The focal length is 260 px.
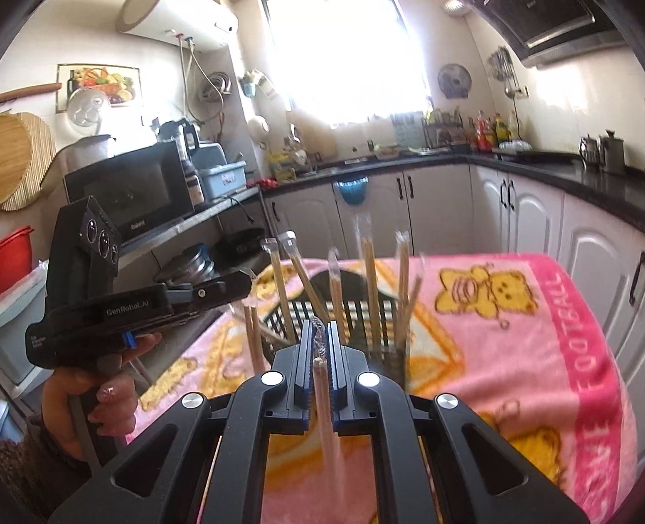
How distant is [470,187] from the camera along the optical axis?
126.5 cm

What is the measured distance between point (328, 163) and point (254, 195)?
2.296 ft

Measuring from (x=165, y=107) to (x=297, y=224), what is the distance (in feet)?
3.787

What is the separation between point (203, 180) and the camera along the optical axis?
1.046 m

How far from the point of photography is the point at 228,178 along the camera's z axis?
4.080 feet

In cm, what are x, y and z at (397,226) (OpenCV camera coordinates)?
(44.5, -21.2, 145.5)

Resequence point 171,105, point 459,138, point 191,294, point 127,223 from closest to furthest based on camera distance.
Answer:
point 191,294 → point 127,223 → point 171,105 → point 459,138

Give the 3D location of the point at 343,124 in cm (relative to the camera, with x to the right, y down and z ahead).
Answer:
(16.1, -106.5, 176.3)

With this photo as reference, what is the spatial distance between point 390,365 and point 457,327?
0.632 feet

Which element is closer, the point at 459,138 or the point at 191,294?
the point at 191,294

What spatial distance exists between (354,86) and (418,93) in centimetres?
51.1

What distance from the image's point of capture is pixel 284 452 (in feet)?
0.793

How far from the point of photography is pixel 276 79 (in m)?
1.661

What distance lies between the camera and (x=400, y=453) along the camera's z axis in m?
0.046

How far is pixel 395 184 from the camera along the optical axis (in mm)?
1349

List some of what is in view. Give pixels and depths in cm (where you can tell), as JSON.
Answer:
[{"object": "microwave", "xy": [126, 197], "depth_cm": 54.8}, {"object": "pink cartoon blanket", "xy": [529, 346], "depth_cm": 26.9}, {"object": "black mesh utensil basket", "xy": [350, 321]}]

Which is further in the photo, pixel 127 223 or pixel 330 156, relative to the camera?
pixel 330 156

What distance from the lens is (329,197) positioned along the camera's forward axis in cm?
144.6
